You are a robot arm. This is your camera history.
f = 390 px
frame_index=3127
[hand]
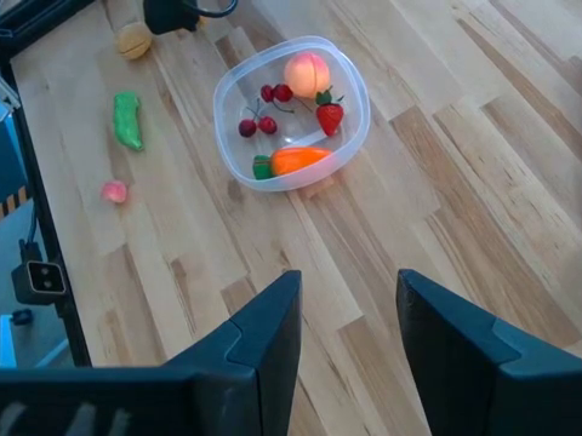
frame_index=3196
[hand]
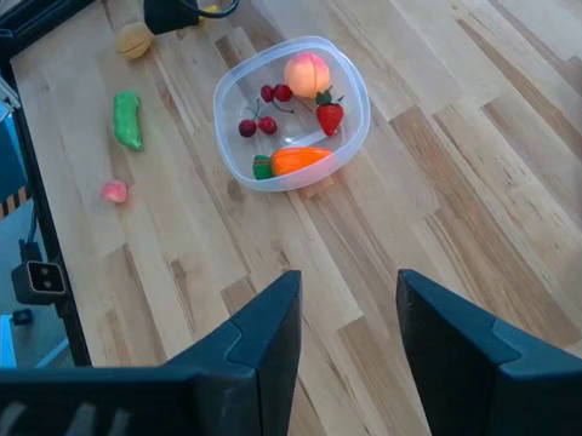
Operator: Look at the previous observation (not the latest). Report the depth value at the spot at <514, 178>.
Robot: 39.5 cm
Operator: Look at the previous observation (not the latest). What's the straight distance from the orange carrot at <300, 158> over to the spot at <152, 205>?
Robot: 21.2 cm
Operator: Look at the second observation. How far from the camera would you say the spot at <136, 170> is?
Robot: 54.7 cm
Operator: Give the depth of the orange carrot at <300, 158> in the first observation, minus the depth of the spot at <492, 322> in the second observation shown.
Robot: 37.1 cm
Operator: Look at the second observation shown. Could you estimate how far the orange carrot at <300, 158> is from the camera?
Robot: 44.0 cm
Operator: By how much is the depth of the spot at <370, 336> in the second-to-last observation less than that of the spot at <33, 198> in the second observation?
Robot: 19.2 cm
